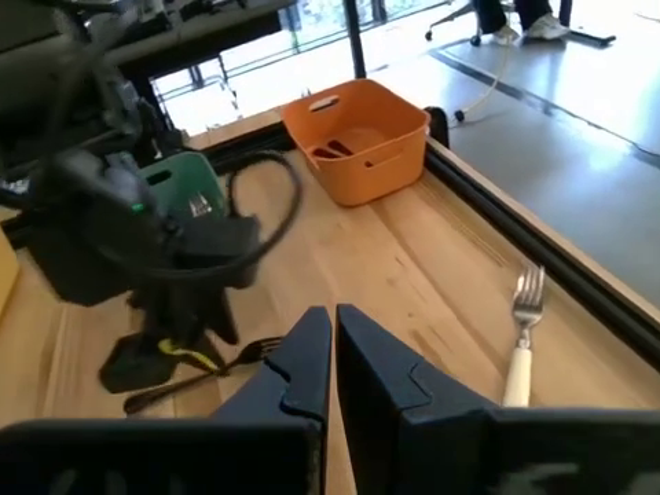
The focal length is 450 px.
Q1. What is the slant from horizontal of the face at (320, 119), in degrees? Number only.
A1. 81

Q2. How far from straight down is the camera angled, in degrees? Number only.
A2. 49

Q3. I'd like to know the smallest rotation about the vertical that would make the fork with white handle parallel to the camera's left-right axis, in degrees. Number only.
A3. 70

